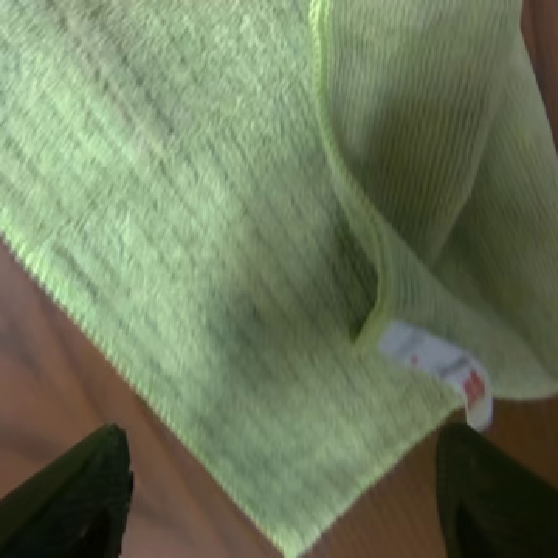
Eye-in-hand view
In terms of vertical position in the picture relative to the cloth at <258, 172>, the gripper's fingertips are further down.
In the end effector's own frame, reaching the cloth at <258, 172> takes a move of 1 centimeter to the left, 4 centimeters up and 8 centimeters forward.
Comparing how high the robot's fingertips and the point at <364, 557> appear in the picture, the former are higher.
